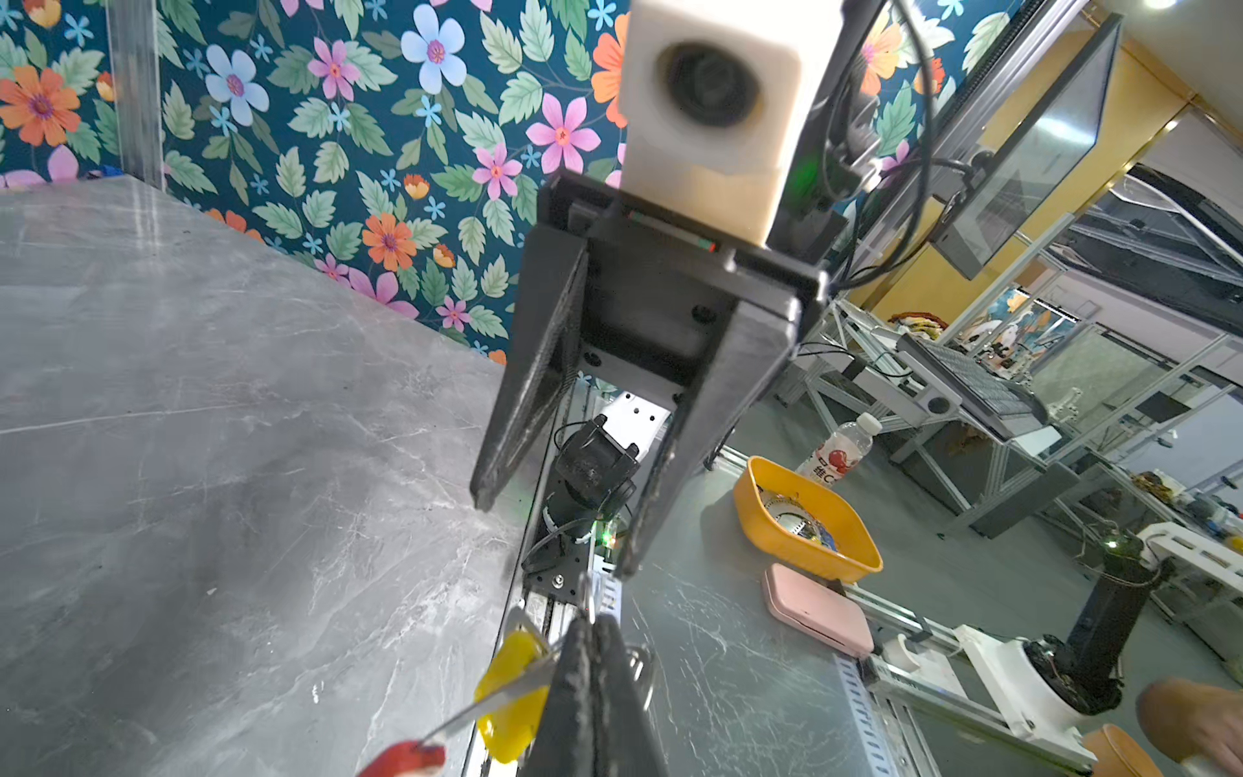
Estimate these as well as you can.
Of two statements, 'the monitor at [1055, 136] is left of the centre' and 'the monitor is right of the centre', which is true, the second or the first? the second
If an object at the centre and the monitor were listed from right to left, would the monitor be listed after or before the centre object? before
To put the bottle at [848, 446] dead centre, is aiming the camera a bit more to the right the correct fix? yes
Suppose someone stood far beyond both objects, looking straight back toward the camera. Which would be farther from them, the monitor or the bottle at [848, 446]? the monitor
